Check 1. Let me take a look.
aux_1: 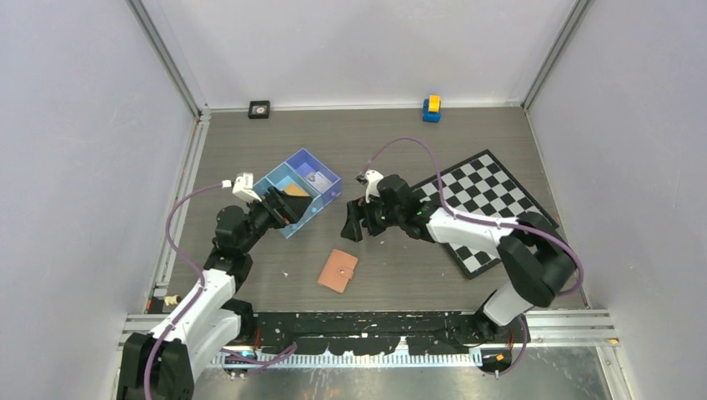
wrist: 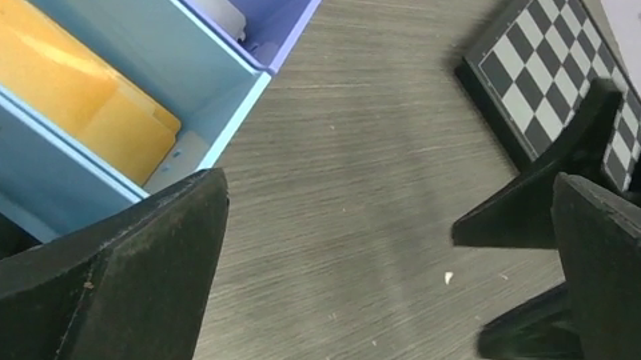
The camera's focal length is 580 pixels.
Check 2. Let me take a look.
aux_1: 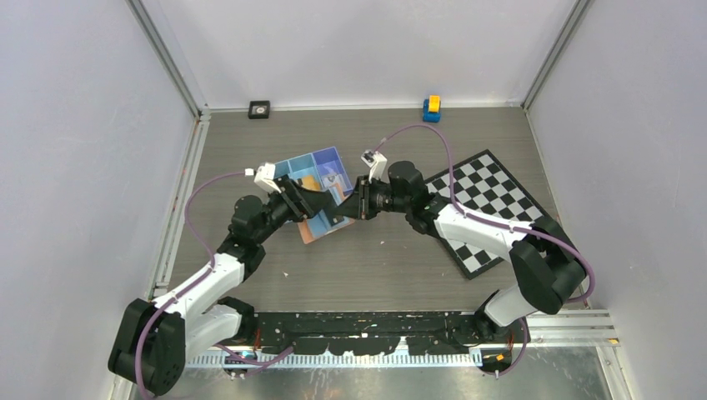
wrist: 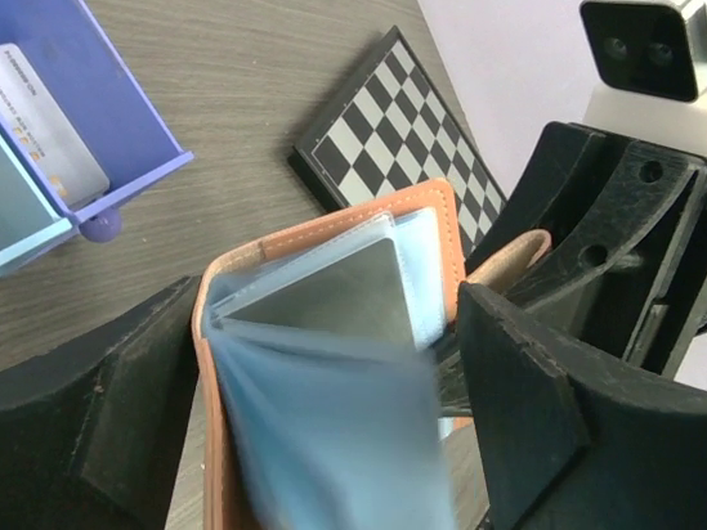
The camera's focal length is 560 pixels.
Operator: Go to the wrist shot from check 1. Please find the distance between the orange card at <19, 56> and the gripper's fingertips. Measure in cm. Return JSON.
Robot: {"estimate_cm": 16.8}
